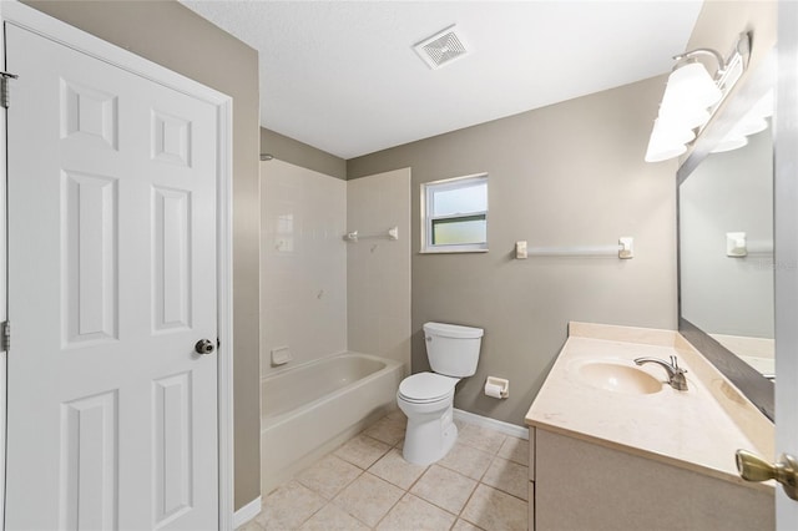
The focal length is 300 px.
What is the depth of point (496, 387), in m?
2.168
